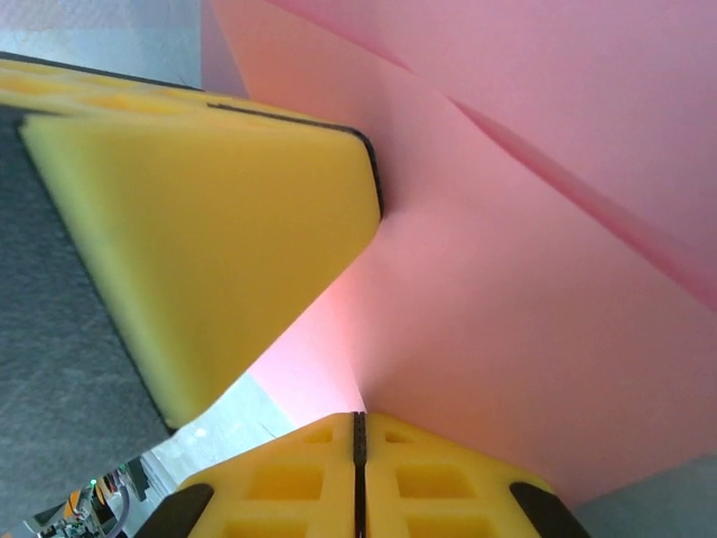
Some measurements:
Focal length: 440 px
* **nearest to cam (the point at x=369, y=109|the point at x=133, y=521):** the point at x=369, y=109
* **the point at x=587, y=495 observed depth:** 63 mm
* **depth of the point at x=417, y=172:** 63 mm
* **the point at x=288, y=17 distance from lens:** 69 mm
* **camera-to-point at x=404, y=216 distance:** 68 mm
